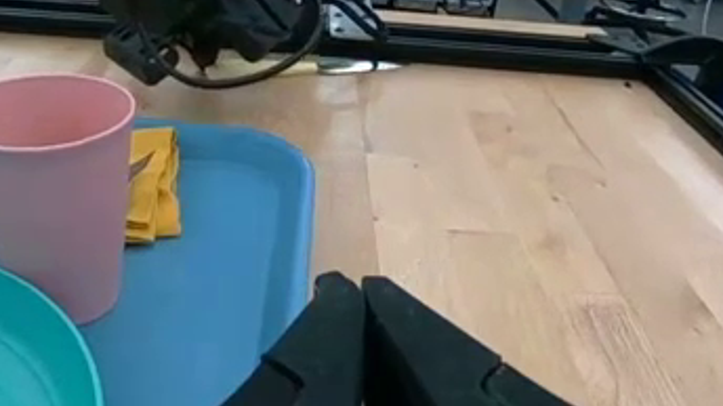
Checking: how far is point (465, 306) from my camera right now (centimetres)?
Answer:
39.7 centimetres.
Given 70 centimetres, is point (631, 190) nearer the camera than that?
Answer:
Yes.
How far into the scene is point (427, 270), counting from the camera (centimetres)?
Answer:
42.1 centimetres.
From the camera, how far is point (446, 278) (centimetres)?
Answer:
41.6 centimetres.
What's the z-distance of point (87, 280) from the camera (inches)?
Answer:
13.0 inches.
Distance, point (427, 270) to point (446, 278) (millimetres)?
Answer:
13 millimetres.
